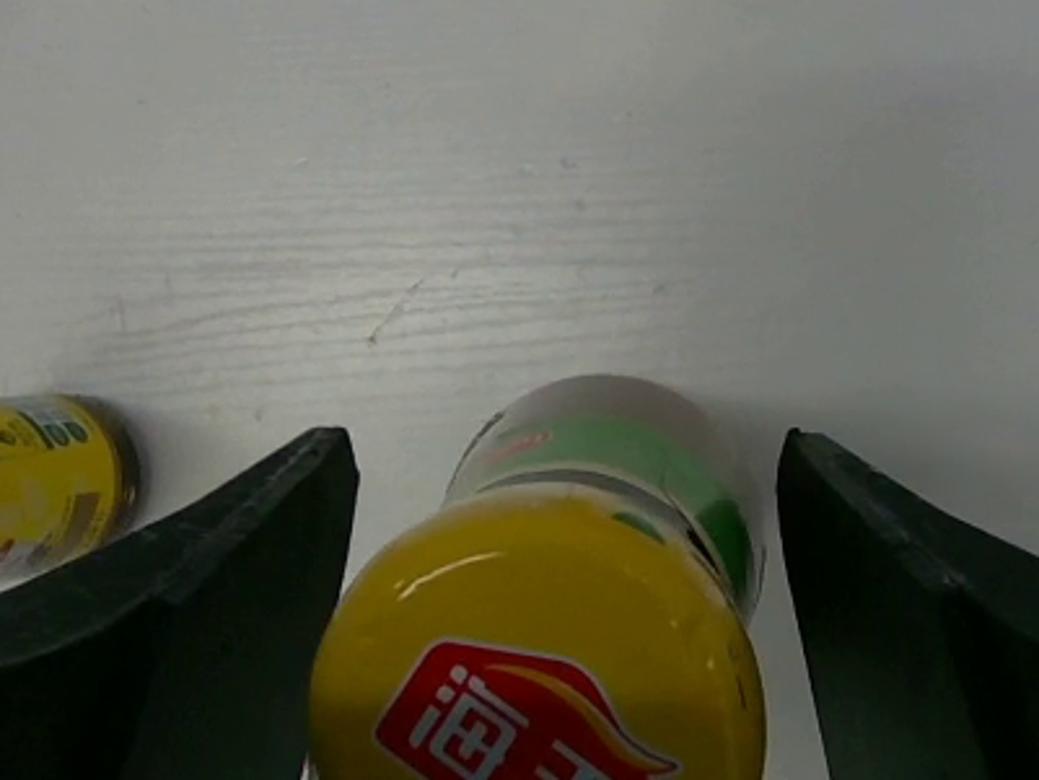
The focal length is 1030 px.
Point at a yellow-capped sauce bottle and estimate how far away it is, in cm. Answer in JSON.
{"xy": [537, 703], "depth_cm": 6.8}
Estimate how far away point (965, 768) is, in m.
0.08
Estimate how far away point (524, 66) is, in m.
0.26
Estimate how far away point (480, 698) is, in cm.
6.9
